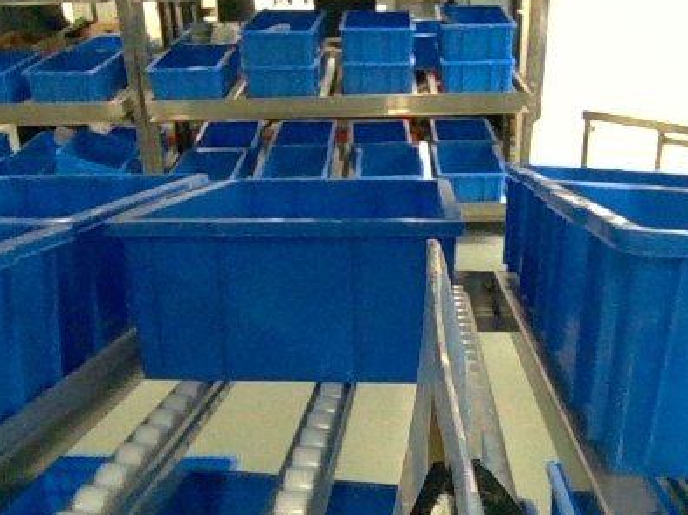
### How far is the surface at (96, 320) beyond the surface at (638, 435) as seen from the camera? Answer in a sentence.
The surface at (96, 320) is farther by 0.296 m.

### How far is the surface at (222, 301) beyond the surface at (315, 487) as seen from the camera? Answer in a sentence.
The surface at (222, 301) is farther by 0.174 m.

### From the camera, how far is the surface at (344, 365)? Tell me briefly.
About 0.705 m from the camera.

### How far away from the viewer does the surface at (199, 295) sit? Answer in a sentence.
Its depth is about 0.700 m.

